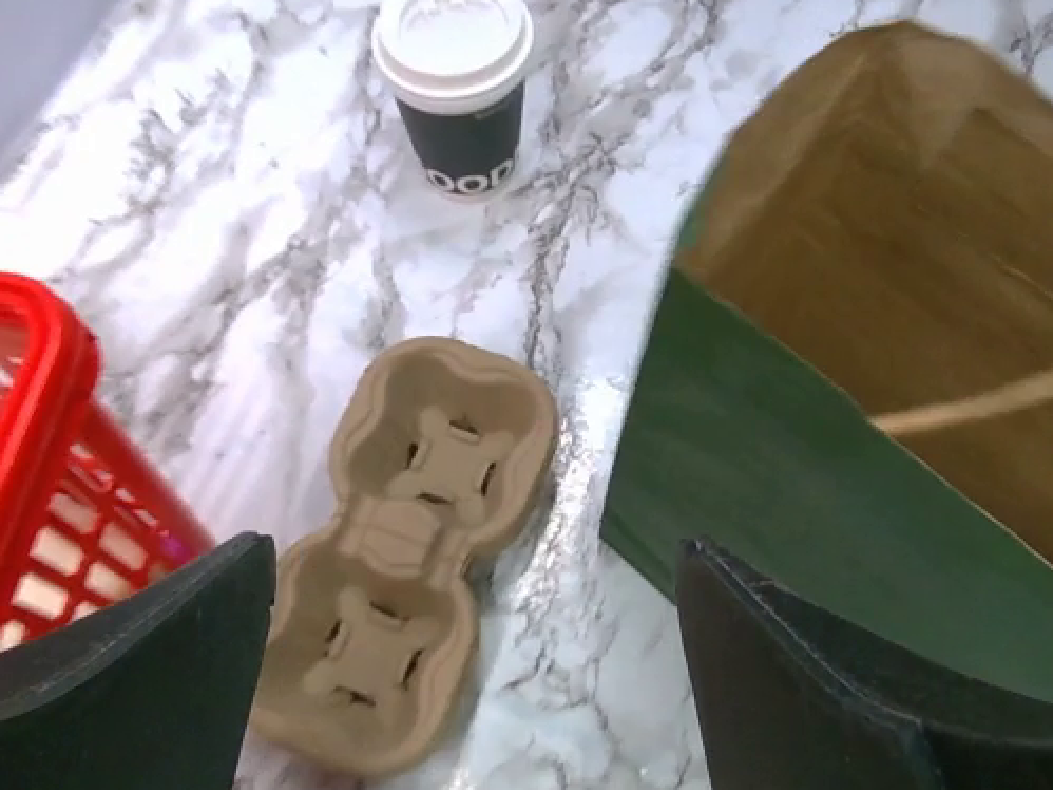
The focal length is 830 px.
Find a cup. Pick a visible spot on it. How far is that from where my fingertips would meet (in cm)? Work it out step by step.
Where the fingertips would meet: pixel (472, 552), depth ~ 14.9 cm
Cup: pixel (452, 36), depth ~ 43.0 cm
Ahead = object depth - fingertip depth = 43.0 - 14.9 = 28.1 cm
Right of the fingertips ~ -2.3 cm
Down from the fingertips ~ -23.4 cm
Distance = sqrt(ahead**2 + right**2 + down**2) = sqrt(28.1**2 + (-2.3)**2 + (-23.4)**2) = 36.6 cm
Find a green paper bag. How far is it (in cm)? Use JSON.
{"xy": [904, 237], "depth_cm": 27.7}
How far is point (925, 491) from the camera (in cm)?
19.5
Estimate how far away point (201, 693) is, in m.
0.11
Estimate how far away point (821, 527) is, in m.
0.24
